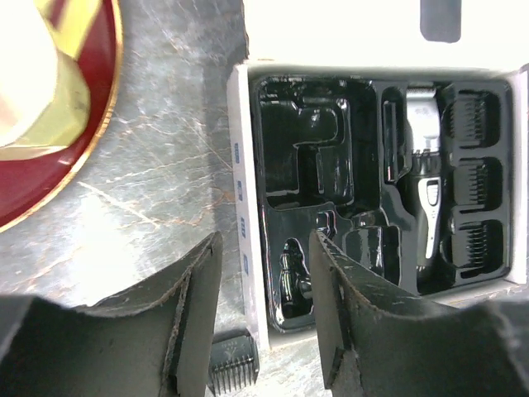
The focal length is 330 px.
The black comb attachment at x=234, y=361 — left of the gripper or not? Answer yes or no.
yes

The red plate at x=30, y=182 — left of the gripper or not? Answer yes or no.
yes

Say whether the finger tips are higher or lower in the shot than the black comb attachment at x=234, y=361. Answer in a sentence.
The finger tips are higher in the shot.

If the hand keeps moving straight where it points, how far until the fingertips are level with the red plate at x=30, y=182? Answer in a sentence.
Measured along the approach axis, the fingertips are short of the red plate at x=30, y=182 by 76 millimeters.

